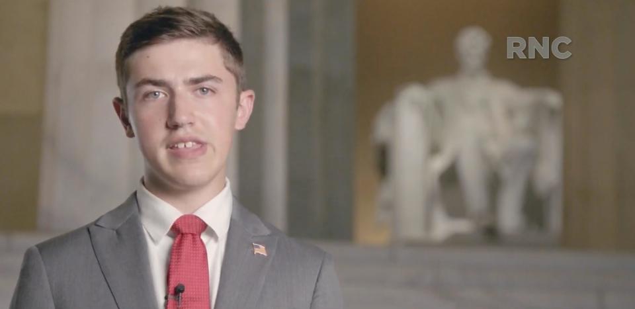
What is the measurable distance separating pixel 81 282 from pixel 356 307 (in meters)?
2.98

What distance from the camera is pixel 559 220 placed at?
360 inches

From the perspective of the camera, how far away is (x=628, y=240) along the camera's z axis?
935cm

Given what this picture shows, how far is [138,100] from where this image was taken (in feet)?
4.28

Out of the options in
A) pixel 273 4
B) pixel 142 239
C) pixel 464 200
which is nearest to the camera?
pixel 142 239

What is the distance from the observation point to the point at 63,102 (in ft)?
18.5

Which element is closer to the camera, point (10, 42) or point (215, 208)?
point (215, 208)

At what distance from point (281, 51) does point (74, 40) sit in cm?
223

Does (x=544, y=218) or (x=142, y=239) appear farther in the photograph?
(x=544, y=218)

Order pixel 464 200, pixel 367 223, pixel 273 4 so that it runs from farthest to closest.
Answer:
pixel 367 223 > pixel 464 200 > pixel 273 4

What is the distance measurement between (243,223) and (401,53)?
443 inches

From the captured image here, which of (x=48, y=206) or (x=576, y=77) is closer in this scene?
(x=48, y=206)

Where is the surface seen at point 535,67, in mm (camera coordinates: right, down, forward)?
(2775, -1103, 11992)

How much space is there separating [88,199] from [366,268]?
5.62ft

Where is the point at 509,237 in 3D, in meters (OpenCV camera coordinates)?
(1.80, 0.77, 8.81)

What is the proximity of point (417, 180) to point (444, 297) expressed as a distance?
15.5ft

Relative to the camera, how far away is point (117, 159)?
5.46m

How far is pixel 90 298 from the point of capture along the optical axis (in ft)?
4.25

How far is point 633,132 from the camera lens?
957 centimetres

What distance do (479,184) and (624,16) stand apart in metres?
2.44

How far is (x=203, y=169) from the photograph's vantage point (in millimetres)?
1292

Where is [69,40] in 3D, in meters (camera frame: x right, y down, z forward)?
(-1.50, -0.69, 5.68)

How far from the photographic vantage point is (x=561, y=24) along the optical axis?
36.0 feet
